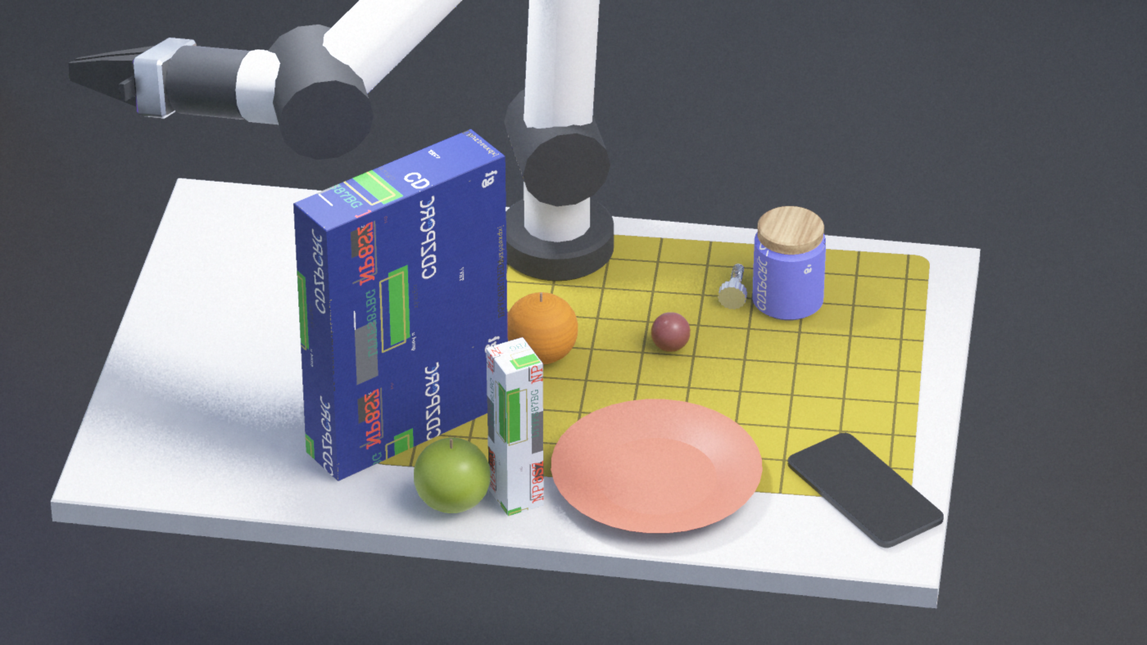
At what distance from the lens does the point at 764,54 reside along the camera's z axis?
229.64 inches

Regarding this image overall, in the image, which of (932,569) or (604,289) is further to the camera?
(604,289)

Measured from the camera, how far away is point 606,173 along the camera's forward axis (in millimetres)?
4172

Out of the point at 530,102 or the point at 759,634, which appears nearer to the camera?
the point at 530,102

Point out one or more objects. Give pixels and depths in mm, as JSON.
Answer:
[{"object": "plate", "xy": [656, 466], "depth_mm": 3991}, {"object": "box", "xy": [401, 301], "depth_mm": 3905}]

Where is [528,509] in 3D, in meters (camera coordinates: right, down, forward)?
(-0.043, 0.179, 3.945)

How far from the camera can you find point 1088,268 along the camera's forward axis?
5429mm

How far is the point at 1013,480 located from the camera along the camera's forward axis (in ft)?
16.67

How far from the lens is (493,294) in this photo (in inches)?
156.66

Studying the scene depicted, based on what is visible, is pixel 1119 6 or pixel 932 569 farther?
pixel 1119 6

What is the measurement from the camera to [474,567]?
16.246 ft

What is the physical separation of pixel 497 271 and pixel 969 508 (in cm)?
123.9

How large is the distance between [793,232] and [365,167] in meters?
1.57

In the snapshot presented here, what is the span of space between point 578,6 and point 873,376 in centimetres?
47.1

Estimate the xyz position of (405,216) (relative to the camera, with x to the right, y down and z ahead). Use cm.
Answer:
(-15.7, -9.9, 385.1)

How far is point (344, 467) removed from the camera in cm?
397.4

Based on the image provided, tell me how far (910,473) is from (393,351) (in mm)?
515

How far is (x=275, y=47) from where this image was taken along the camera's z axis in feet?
12.86
